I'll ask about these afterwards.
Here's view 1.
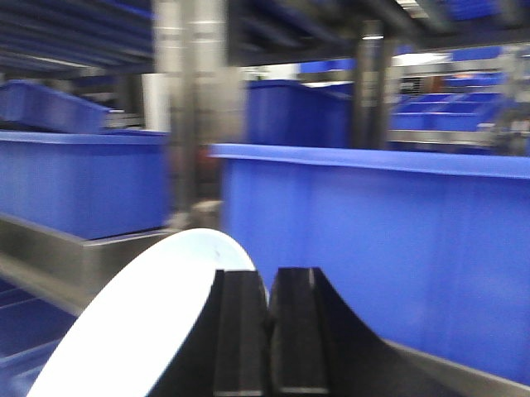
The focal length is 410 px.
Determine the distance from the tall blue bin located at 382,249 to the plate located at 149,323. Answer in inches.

8.1

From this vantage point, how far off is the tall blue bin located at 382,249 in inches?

14.3

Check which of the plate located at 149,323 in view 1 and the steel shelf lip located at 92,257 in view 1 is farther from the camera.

steel shelf lip

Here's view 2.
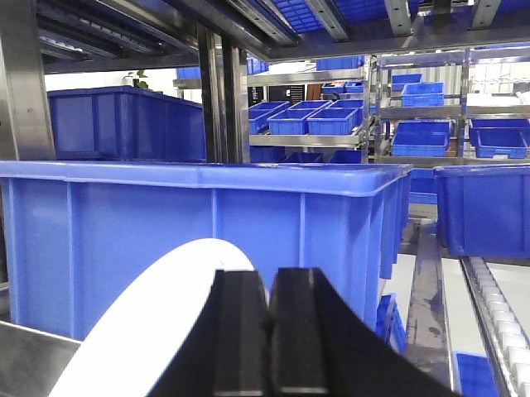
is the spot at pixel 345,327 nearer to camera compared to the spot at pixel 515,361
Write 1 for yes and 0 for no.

1

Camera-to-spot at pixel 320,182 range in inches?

10.8

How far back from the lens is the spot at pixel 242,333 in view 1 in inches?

3.4

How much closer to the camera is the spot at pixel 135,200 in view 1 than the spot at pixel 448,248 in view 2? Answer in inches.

4.7

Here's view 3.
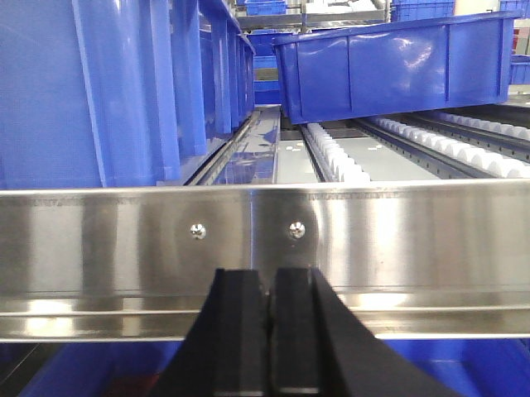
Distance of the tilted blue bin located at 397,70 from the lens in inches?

30.9

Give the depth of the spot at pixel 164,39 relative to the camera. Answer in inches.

9.6

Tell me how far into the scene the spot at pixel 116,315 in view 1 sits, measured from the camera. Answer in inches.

10.4

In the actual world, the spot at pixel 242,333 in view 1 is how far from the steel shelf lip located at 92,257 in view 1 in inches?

22.1

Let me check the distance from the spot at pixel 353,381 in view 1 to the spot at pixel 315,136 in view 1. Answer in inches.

37.4

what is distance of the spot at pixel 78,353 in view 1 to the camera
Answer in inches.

9.9

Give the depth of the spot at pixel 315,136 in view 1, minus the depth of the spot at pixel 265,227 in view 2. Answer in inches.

27.4

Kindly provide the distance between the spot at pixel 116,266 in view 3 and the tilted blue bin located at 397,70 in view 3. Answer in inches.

27.5

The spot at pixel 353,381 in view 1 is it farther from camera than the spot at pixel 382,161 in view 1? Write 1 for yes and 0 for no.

0

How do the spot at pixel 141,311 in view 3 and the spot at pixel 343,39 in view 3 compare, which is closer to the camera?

spot at pixel 141,311 in view 3

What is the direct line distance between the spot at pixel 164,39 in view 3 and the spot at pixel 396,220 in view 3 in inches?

6.7

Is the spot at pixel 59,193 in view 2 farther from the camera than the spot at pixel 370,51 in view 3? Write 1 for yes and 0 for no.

0

